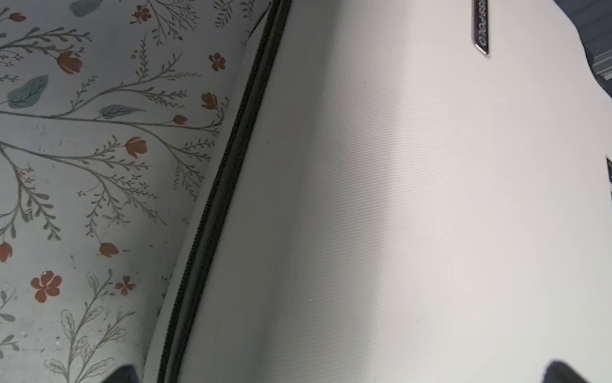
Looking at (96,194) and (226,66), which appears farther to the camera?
(226,66)

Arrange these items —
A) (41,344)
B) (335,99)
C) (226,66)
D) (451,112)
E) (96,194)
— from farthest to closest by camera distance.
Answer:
1. (226,66)
2. (96,194)
3. (41,344)
4. (451,112)
5. (335,99)

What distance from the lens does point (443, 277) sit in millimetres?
161

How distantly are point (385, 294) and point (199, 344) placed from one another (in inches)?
2.99

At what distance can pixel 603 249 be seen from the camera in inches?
9.83

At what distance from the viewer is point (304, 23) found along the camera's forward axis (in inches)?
7.98

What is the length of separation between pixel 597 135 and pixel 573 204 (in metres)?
0.09

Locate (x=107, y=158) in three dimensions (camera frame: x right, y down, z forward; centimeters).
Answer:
(-14.6, -2.5, 31.4)

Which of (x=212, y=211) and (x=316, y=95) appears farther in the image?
(x=212, y=211)

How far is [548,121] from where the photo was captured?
24.4 centimetres

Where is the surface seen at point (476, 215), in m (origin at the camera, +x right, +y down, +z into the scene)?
(0.078, 0.010, 0.180)

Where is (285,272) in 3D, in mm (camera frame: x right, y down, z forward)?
(-6, 27, 150)

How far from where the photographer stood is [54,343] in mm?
276

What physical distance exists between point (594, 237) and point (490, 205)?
0.379ft

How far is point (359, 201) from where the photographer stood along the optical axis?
0.503ft

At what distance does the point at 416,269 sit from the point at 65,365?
0.783ft

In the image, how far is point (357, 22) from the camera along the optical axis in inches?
7.04

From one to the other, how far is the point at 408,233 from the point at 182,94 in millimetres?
264

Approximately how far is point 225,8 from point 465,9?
10.17 inches

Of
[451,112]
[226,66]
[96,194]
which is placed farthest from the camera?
[226,66]

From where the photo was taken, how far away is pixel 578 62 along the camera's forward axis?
0.30 metres

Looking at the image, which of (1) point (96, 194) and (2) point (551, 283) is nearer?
(2) point (551, 283)

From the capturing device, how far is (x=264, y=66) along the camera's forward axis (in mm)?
215
